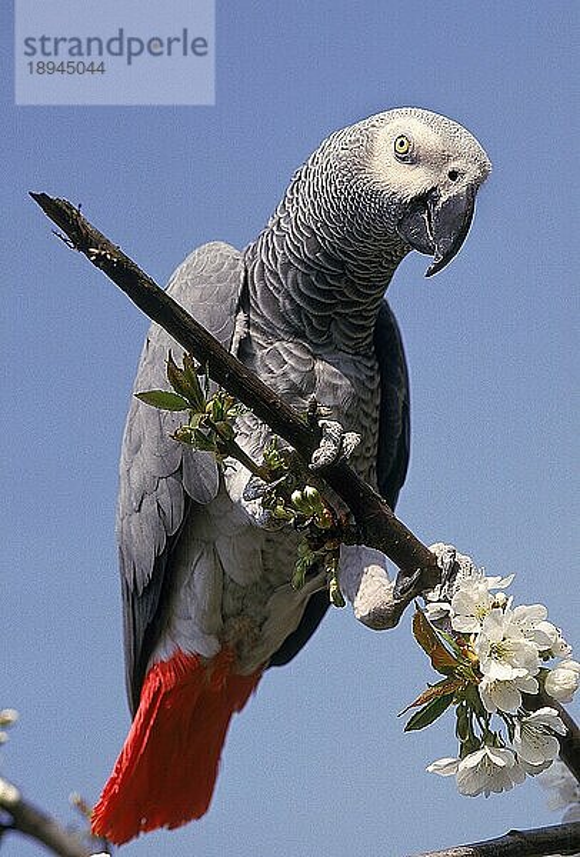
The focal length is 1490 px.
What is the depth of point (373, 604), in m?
0.519
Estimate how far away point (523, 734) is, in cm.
38.5
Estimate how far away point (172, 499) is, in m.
0.587
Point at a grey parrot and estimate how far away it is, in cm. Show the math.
Position in the image: (207, 507)
Endpoints: (116, 839), (407, 107)
Span in pixels = √((407 − 116)² + (839 − 107)²) = 788 px
True span ≈ 31.5 cm
Distance = focal length × true span / span in pixels = 1490 × 31.5 / 788 = 59.6 cm
